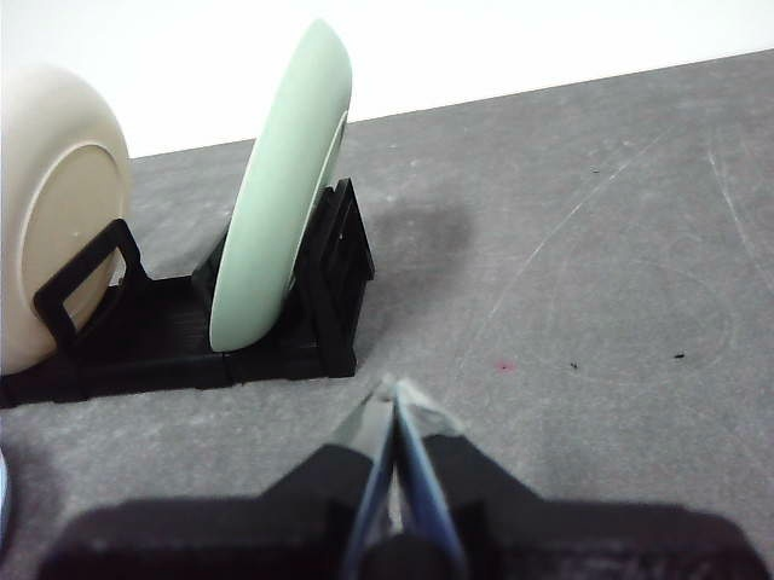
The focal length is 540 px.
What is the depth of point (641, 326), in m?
0.312
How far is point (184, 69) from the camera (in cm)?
75.5
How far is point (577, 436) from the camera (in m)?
0.259
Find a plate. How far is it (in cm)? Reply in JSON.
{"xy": [294, 154], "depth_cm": 24.0}
